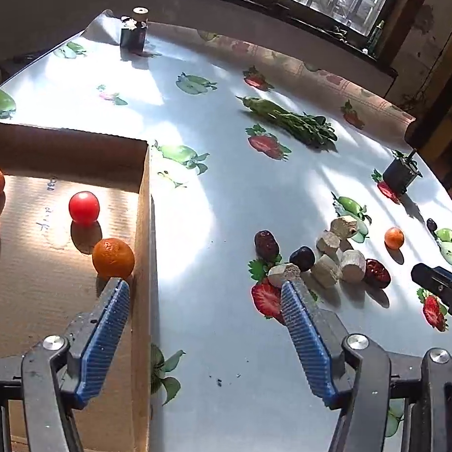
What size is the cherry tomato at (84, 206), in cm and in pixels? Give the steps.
Physical size ≈ 3.0 cm
Edges: (84, 191), (84, 225)
Size in the image = 225 − 191 = 34 px
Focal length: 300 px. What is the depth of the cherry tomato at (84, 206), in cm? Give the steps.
Depth = focal length × physical size / size in the image = 300 × 3.0 / 34 = 26.5 cm
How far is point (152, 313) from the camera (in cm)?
22.9
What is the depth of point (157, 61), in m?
0.570
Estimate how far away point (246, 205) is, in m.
0.347
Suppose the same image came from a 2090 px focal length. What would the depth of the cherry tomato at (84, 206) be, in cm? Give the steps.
Depth = focal length × physical size / size in the image = 2090 × 3.0 / 34 = 184.4 cm
